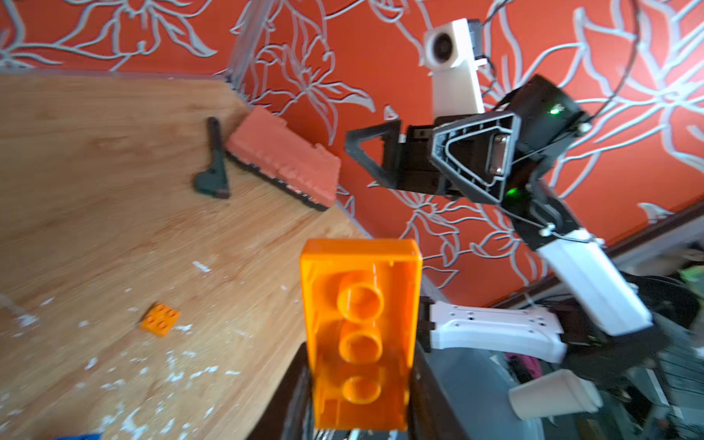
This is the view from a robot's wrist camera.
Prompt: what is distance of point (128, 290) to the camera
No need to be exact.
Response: 14 inches

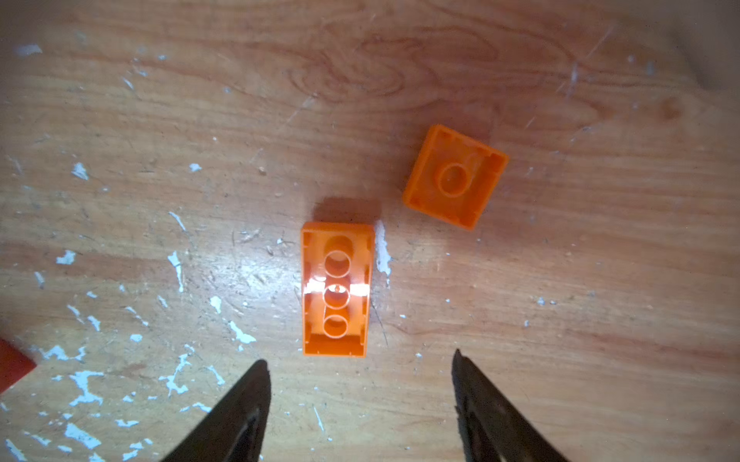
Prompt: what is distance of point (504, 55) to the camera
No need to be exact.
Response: 4 inches

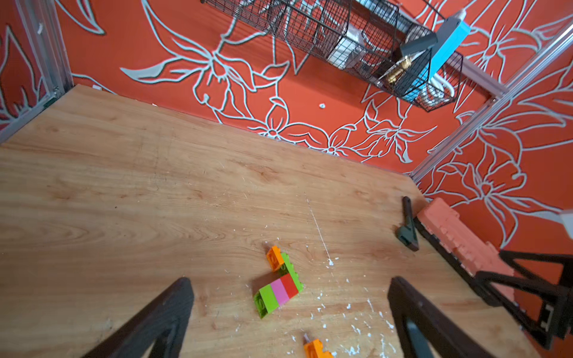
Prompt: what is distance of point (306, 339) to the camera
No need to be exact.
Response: 12 inches

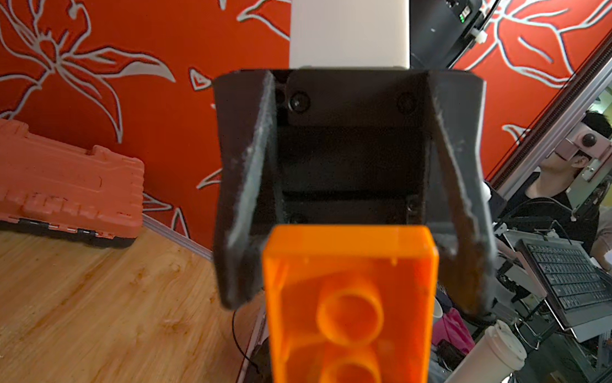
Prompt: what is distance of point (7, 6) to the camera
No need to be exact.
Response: 28 inches

